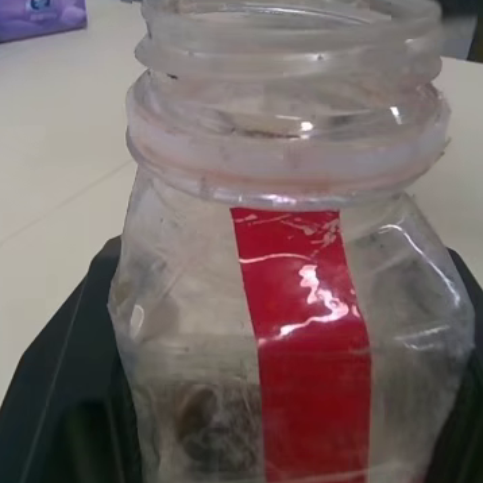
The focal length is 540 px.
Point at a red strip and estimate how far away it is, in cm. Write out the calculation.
Location: (306, 366)
Edge pixels: (257, 365), (368, 351)
Size in pixels = √((368 − 257)² + (365 − 351)²) = 112 px
Physical size ≈ 1.2 cm
Depth = focal length × physical size / size in pixels = 540 × 1.2 / 112 = 5.8 cm
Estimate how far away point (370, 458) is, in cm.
6.2
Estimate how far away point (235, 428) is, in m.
0.060
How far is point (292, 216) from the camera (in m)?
0.064
